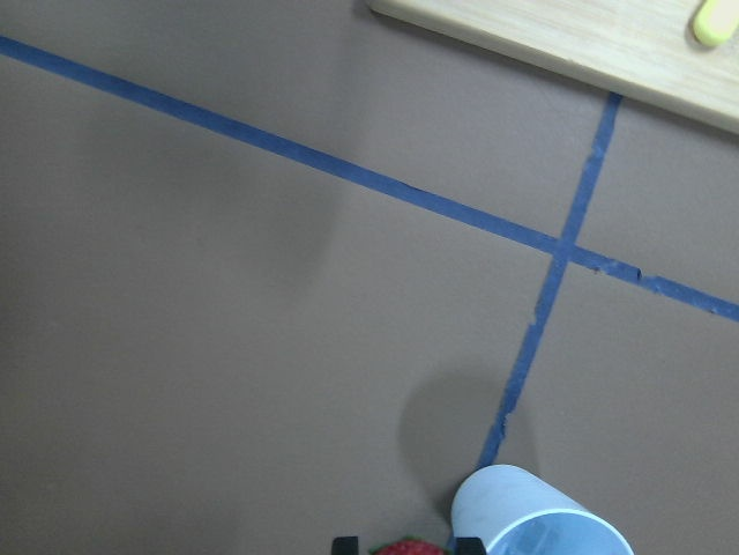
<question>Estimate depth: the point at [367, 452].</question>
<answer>Estimated at 31.0 cm.</answer>
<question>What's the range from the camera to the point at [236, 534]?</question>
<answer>About 30.6 cm from the camera.</answer>
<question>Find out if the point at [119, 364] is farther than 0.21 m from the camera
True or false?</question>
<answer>True.</answer>
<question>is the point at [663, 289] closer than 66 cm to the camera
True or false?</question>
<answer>True.</answer>
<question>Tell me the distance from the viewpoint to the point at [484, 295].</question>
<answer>Estimated at 31.2 cm.</answer>
